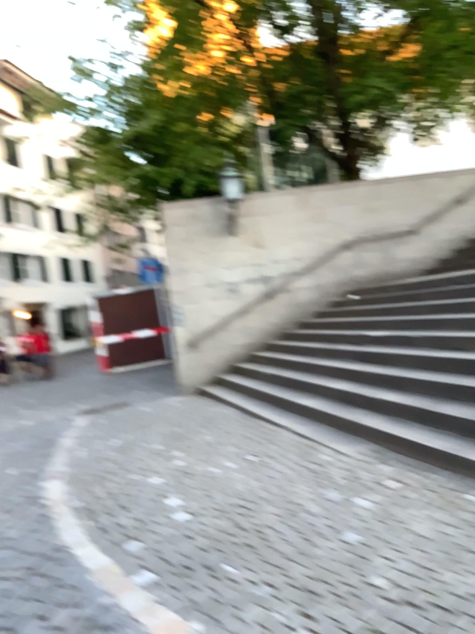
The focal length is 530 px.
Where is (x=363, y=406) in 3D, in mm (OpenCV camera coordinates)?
(1180, 890, 4938)

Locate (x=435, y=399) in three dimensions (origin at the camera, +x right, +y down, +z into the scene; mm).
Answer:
(1727, 768, 4621)

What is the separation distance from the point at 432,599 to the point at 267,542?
1054 mm

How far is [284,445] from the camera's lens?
4.68m

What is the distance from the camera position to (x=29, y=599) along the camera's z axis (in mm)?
2898

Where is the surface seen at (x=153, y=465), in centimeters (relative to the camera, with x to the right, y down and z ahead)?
(-74, 139, 478)

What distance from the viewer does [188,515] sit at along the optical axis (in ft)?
12.0

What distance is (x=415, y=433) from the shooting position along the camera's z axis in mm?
4184

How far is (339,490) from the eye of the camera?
365 centimetres

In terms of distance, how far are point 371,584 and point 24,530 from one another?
2574 mm

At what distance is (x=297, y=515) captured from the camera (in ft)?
11.0

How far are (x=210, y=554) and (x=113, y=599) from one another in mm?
572

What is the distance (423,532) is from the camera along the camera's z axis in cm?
289

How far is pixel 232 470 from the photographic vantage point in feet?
14.2

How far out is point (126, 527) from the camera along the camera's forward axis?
3.66 m
